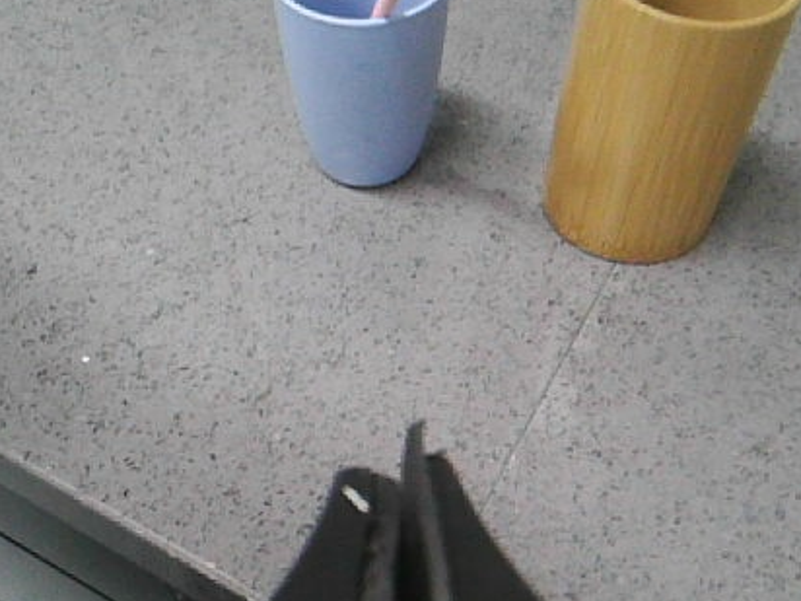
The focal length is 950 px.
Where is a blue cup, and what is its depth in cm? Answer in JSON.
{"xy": [366, 72], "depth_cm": 40.4}
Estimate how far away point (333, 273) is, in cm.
43.9
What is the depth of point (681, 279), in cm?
43.7
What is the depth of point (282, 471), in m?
0.374
